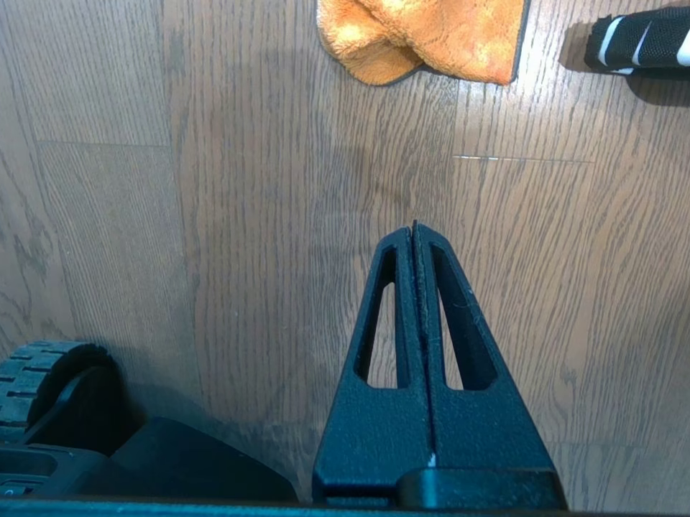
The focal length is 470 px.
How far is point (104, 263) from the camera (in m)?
0.464
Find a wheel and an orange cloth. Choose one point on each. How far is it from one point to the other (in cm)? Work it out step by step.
Wheel: at (19, 393), depth ≈ 38.8 cm
Orange cloth: at (387, 36), depth ≈ 33.0 cm
Difference in the image plane ≈ 41.3 cm
Depth difference = 38.8 - 33.0 = 5.8 cm
Total distance = √(difference in the image plane² + depth difference²) = √(41.3² + 5.8²) = 41.7 cm
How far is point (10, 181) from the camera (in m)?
0.438
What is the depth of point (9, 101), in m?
0.412
